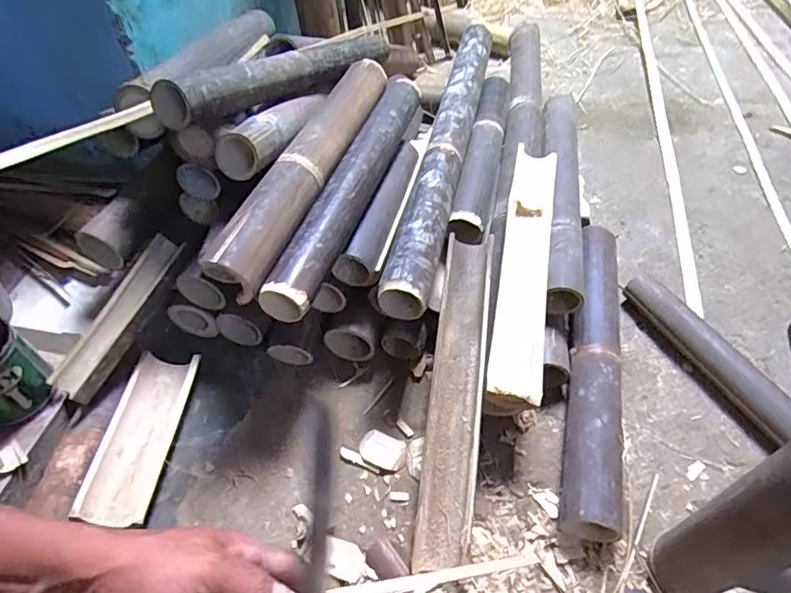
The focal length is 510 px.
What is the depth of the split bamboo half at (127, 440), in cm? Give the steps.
Endpoints: (162, 361), (104, 526)
True size ≈ 23.5 cm
Size in the image = √((162 − 104)² + (526 − 361)²) = 175 px
Distance = focal length × true size / size in the image = 510 × 23.5 / 175 = 68.5 cm
